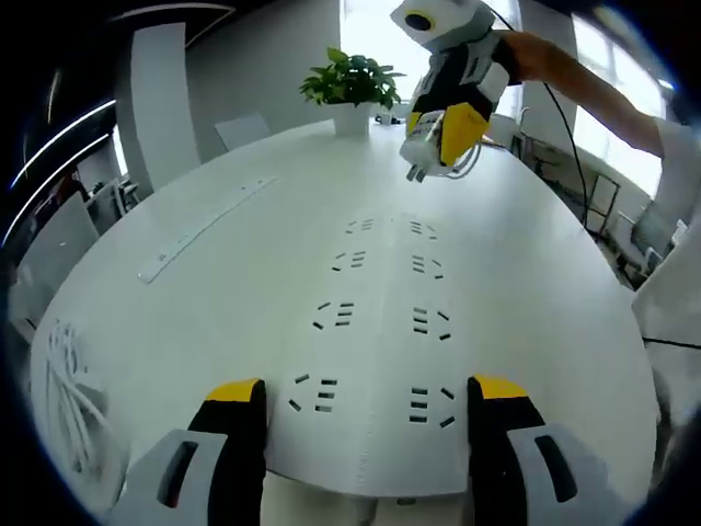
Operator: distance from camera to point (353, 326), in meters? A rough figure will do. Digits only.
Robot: 0.11
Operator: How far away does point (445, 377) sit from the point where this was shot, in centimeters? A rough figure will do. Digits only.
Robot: 9
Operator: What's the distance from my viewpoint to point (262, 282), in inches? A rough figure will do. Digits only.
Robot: 7
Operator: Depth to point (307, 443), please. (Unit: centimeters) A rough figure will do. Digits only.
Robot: 7
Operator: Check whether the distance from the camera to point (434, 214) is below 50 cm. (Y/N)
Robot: Y
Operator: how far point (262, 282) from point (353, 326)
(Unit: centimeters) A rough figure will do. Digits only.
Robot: 11
